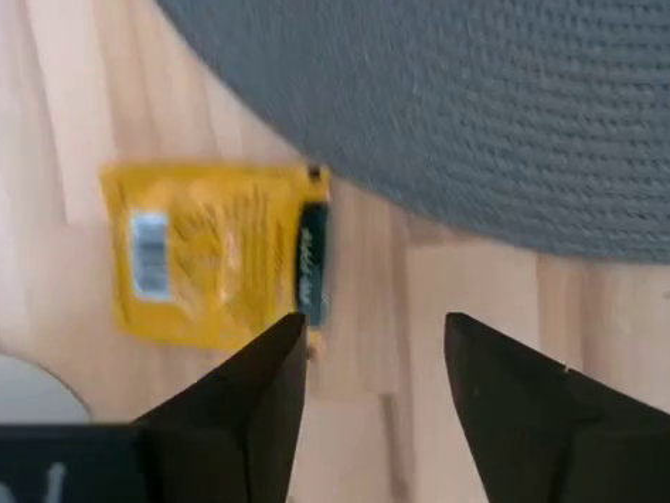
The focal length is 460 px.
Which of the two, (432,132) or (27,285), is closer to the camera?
(432,132)

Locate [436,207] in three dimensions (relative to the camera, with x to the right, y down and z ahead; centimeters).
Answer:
(3.2, -1.4, 14.6)

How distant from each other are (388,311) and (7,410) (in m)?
0.128

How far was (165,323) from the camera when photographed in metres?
0.158

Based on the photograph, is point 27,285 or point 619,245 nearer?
point 619,245

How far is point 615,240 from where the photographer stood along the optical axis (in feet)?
0.456

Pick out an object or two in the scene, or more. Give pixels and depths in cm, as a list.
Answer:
- round grey mat [546,111]: 13.7 cm

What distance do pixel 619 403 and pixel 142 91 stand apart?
157 mm

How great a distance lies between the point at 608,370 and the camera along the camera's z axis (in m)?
0.148

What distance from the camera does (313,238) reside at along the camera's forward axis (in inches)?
5.80

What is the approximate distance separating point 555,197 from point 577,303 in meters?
0.035

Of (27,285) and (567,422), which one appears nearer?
(567,422)

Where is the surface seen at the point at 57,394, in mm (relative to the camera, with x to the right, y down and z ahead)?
(-100, 52, 164)

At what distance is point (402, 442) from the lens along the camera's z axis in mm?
160

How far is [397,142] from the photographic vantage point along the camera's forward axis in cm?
14.3

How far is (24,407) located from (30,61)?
0.117 m

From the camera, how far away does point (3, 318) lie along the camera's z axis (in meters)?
0.173

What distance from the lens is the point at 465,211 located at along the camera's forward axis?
14.4 centimetres
